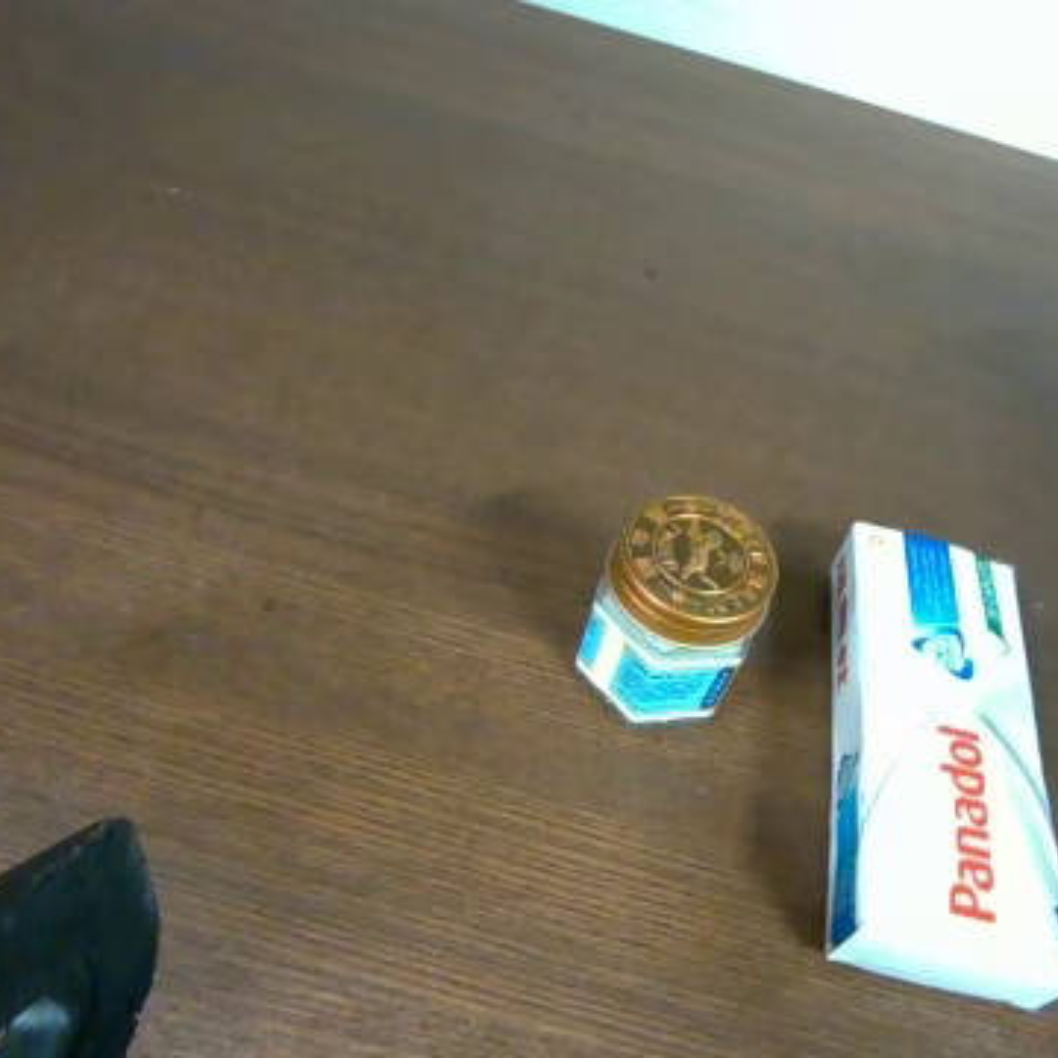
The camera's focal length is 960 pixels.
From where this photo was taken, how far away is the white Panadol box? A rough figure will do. Roughly 22 centimeters.
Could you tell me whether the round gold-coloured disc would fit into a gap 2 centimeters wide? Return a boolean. false
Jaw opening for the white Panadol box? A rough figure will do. Looks like 5 centimeters.
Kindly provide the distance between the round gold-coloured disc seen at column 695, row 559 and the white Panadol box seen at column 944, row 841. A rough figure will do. It's about 9 centimeters.
